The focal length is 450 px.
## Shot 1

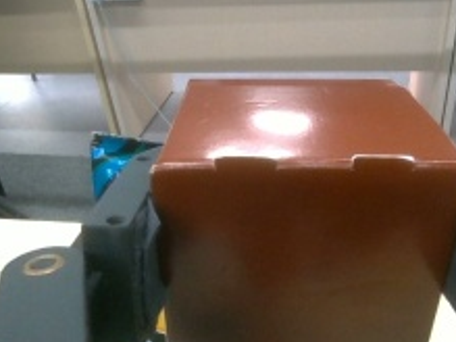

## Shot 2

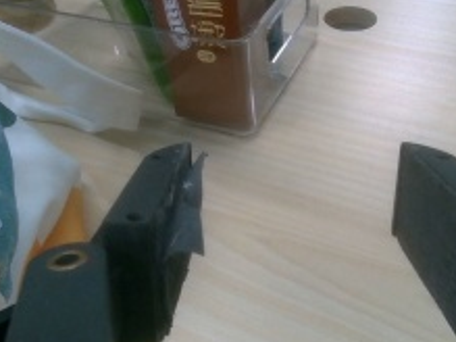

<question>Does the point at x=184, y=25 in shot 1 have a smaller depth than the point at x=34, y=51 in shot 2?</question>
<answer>no</answer>
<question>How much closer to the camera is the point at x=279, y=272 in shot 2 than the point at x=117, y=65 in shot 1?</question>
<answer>138 centimetres</answer>
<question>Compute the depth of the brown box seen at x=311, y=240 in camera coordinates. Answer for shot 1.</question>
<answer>roughly 8 centimetres</answer>
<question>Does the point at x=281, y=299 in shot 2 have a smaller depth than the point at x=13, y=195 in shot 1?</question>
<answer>yes</answer>
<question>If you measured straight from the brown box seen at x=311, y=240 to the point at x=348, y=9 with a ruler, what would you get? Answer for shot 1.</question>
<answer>roughly 141 centimetres</answer>
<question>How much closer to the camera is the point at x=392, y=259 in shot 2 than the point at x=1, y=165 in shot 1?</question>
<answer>156 centimetres</answer>
